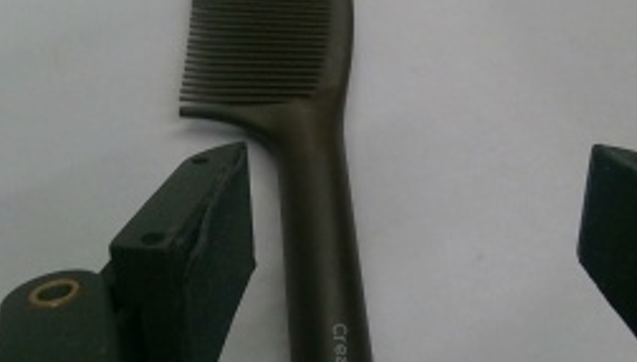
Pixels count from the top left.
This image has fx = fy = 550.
which one is more distant point column 420, row 343 or point column 486, row 143
(1) point column 420, row 343
(2) point column 486, row 143
-> 2
What's the depth to point column 26, row 77?
(1) 1.7 inches
(2) 2.6 inches
(3) 6.1 inches
(4) 4.0 inches
-> 3
Point column 297, row 1 nearer to the lens than point column 208, row 112?
(1) No
(2) Yes
-> 1
